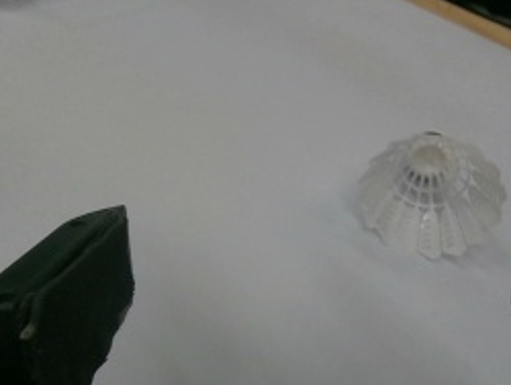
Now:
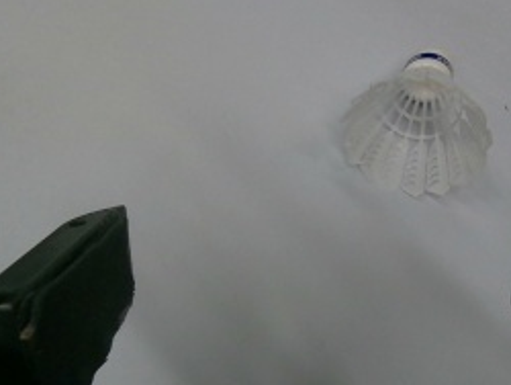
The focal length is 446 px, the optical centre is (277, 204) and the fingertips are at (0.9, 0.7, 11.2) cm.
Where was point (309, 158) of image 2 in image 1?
[325, 225]
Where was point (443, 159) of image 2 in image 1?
[455, 224]
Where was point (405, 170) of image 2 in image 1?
[420, 236]
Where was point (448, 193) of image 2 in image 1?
[465, 255]
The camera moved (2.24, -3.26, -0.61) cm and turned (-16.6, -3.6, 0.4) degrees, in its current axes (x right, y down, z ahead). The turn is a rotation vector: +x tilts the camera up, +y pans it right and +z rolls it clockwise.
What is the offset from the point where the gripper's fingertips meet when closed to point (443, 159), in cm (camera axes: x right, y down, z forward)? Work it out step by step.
Same point in image 1: (455, 224)
Lens distortion: small
Without the rotation = (455, 224) rotated by (16.6, 3.6, -0.4) degrees = (494, 90)
Disparity in y = 90 - 159 = -69 px
Pixels from centre = 90 - 204 = -114 px
Depth = (focal length * move down - pixels from centre * move ahead) / disparity = (446 * (-3.26) - (-114) * (-0.61)) / (-69) = (-1453.96 - 69.54) / (-69) = -1523.5 / (-69) = 22.1 cm
Right of the camera = (x - centre x) * depth / focal length = (443 - 277) * 22.1 / 446 = 8.2 cm
Down from the camera = (y - centre y) * depth / focal length = (159 - 204) * 22.1 / 446 = -2.2 cm
Offset = (right, down, depth) - fingertips = (8.2, -2.2, 22.1) - (0.9, 0.7, 11.2) = (7.3, -2.9, 10.9) cm
Between the fingers? no
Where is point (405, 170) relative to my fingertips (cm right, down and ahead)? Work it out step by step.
Same point in image 1: (420, 236)
Lens distortion: small
Without the rotation = (420, 236) rotated by (16.6, 3.6, -0.4) degrees = (455, 103)
Disparity in y = 103 - 170 = -67 px
Pixels from centre = 103 - 204 = -101 px
Depth = (focal length * move down - pixels from centre * move ahead) / disparity = (446 * (-3.26) - (-101) * (-0.61)) / (-67) = (-1453.96 - 61.61) / (-67) = -1515.57 / (-67) = 22.6 cm
Right of the camera = (x - centre x) * depth / focal length = (405 - 277) * 22.6 / 446 = 6.5 cm
Down from the camera = (y - centre y) * depth / focal length = (170 - 204) * 22.6 / 446 = -1.7 cm
Offset = (right, down, depth) - fingertips = (6.5, -1.7, 22.6) - (0.9, 0.7, 11.2) = (5.6, -2.4, 11.4) cm
Between the fingers? no
